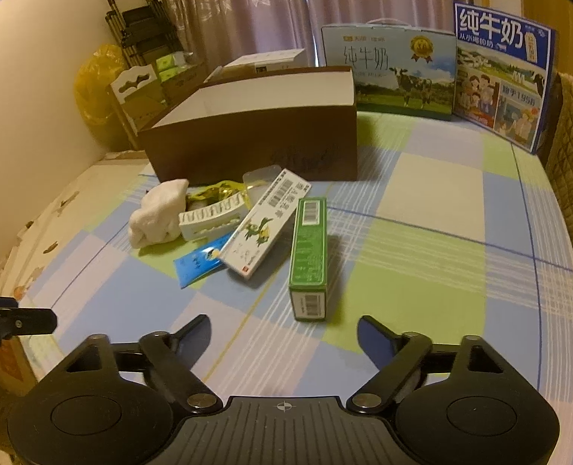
What is the distance between the surface at 447,99 and the surface at 209,148, measured point to point? Report lengths in inches. Roughly is fine. Leave out the unit.
=> 19
What's the range from the camera to the surface at 464,71? Report lengths in inches. Roughly is fine. Leave out the unit.
=> 17
In this picture, how far from the camera is the surface at 447,99? Report lengths in inches. Roughly is fine. Leave out the unit.
=> 19
Quick one: depth of the surface at 241,19? Report lengths in inches. Roughly is fine. Leave out the unit.
=> 52
In terms of depth, which comes first from the camera: the surface at 266,40 or the surface at 359,160?
=> surface at 359,160
Please verify whether the lens is less than 28 in from the surface at 372,212. Yes or no?
=> Yes.
